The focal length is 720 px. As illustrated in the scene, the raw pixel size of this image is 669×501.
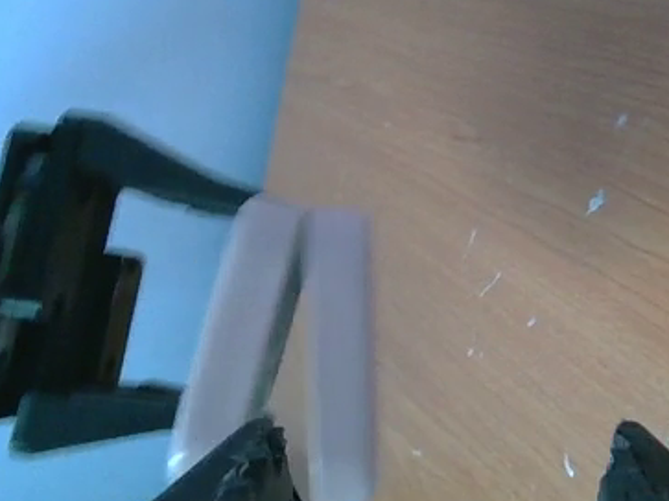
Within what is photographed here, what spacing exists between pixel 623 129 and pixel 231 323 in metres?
0.211

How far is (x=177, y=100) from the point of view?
0.724m

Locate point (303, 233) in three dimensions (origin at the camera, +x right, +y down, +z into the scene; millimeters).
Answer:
(-7, -4, 170)

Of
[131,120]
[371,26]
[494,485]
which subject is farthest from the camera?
[131,120]

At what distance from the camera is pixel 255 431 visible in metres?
0.089

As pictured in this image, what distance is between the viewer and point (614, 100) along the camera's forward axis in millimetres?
304

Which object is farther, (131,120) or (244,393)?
(131,120)

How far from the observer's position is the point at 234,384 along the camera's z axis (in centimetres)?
16.3

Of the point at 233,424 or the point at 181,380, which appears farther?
the point at 181,380

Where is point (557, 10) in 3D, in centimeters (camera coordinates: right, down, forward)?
(11.0, -11.9, 34.0)

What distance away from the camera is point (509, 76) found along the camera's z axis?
37.2 centimetres

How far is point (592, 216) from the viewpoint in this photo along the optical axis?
315 millimetres

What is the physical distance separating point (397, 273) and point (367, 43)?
178mm

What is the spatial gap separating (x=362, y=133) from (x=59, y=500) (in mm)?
587

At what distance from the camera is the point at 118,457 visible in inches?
34.18

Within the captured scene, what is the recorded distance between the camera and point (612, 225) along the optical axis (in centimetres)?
30.4

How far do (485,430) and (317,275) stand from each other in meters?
0.249

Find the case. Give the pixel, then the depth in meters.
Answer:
(341, 361), 0.162 meters
